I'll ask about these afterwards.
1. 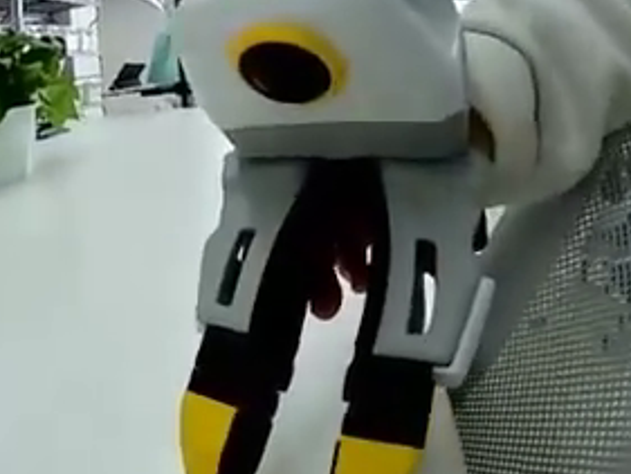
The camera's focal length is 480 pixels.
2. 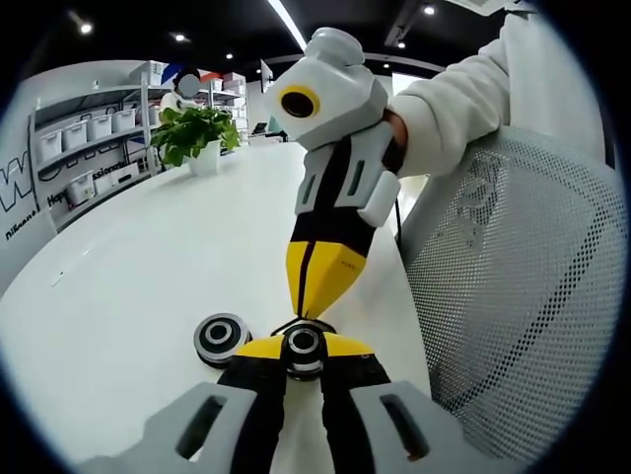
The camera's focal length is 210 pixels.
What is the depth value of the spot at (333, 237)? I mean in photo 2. 11.4 cm
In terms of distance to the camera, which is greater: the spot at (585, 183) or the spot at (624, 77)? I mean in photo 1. the spot at (585, 183)
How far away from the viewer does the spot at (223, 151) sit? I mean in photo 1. 80.9 cm
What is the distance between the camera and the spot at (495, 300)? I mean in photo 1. 25.6 cm
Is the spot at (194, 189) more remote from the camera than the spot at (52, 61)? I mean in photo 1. no
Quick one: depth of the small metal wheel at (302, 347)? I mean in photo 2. 12.3 cm
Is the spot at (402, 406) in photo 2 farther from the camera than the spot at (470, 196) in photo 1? no
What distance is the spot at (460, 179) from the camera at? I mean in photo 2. 19.0 cm
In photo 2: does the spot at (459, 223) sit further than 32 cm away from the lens no
